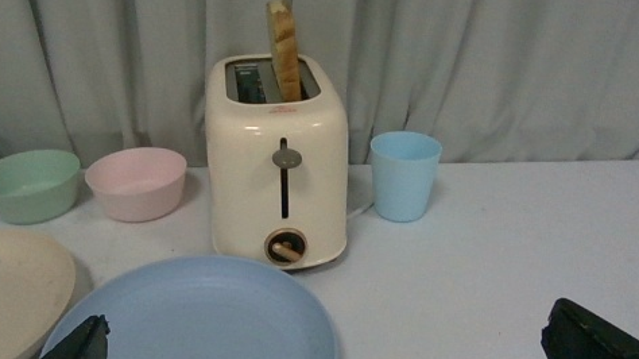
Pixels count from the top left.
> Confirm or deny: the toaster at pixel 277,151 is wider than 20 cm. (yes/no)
no
